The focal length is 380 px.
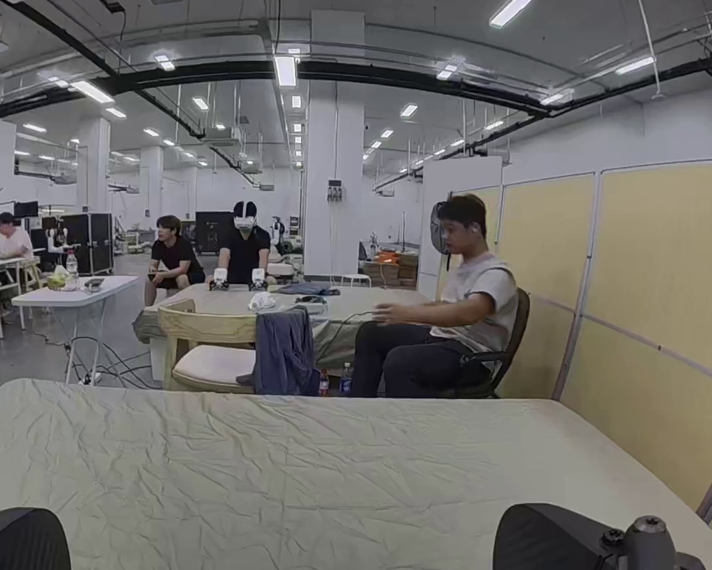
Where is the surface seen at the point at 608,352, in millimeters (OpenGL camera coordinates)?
(1090, -250, -1390)

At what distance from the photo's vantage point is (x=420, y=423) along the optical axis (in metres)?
1.026

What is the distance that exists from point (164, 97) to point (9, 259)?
5.662m

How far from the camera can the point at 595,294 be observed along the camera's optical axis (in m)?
1.527

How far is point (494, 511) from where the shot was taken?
660 mm

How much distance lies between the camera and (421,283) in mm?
4076

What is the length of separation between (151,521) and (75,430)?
0.415 meters

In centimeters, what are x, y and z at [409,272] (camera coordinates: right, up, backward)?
(97.1, 23.0, -686.0)

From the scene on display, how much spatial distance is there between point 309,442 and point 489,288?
3.067 ft

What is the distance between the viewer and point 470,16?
594.0 centimetres

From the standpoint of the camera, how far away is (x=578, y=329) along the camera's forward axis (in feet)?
5.291

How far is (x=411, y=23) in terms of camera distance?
6.438 metres

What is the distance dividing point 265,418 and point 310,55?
21.381 ft

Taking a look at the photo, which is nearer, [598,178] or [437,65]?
[598,178]

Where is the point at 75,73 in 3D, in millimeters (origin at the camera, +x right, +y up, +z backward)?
(-5004, 4253, -5100)

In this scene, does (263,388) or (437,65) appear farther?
(437,65)

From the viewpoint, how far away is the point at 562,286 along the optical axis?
5.817 feet

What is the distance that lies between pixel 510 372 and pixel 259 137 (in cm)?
704.2

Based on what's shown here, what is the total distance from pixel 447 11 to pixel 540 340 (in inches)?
266.09

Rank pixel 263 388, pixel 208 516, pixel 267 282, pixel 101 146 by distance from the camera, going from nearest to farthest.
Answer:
pixel 208 516
pixel 263 388
pixel 267 282
pixel 101 146

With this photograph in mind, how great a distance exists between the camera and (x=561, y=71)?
7118 millimetres

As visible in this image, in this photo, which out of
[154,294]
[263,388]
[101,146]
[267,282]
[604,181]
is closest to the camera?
[263,388]

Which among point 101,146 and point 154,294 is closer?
point 154,294
